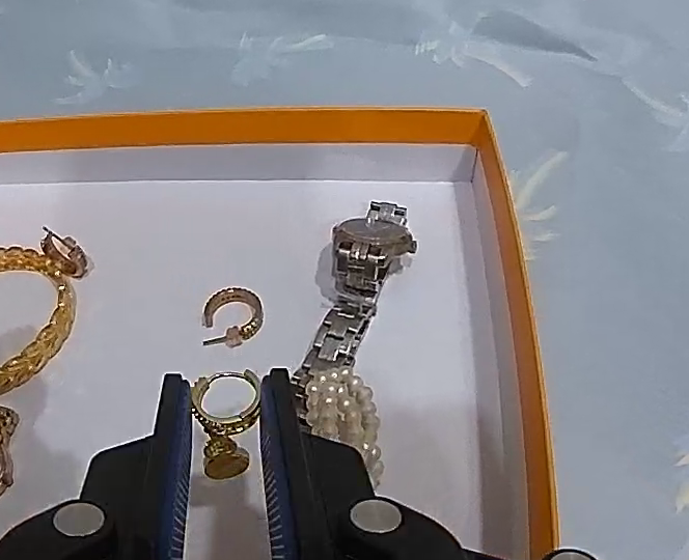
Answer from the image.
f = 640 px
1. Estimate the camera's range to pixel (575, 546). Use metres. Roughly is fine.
About 0.15 m.
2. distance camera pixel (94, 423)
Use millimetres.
About 169 mm.
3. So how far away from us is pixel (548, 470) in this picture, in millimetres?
About 129 mm.
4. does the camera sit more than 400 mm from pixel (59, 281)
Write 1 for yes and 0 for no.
0
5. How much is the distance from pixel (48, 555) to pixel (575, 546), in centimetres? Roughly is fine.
About 13 cm.
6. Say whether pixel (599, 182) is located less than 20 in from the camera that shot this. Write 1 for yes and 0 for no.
1
